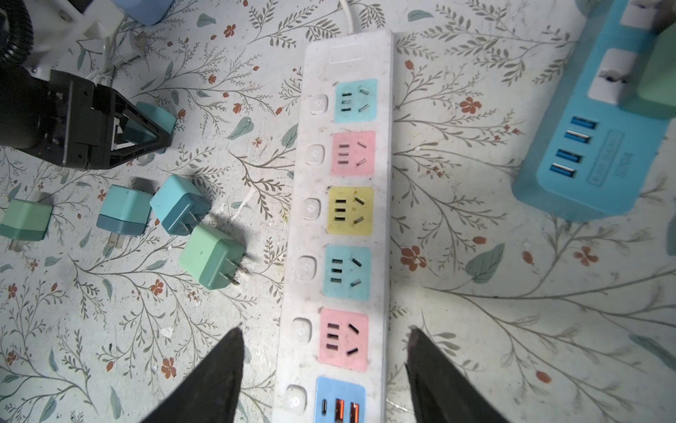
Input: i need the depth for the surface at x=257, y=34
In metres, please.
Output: Approximately 0.273 m.
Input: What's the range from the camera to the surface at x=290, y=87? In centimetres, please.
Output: Somewhere near 24.8 cm.
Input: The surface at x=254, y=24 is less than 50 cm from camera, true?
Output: yes
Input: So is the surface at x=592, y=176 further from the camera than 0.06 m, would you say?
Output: yes
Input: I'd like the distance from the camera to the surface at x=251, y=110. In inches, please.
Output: The camera is 10.1 in from the surface at x=251, y=110.
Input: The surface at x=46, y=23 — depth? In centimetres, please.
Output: That's 18.6 cm.
